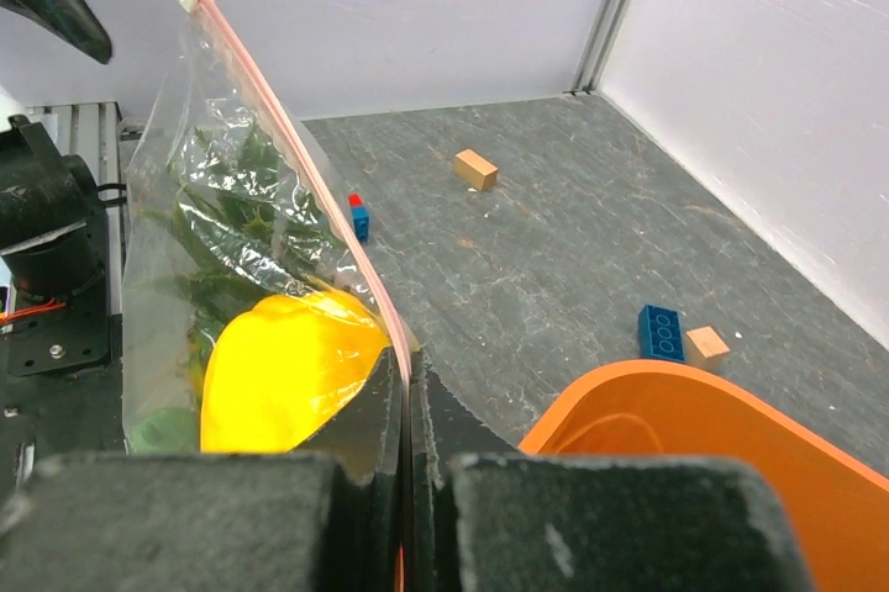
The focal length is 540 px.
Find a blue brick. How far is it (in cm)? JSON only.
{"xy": [657, 320], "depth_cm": 50.5}
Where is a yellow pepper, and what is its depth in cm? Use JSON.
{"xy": [298, 348], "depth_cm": 17.4}
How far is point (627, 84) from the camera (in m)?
0.834
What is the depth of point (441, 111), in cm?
75.2
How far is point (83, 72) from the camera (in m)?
0.639
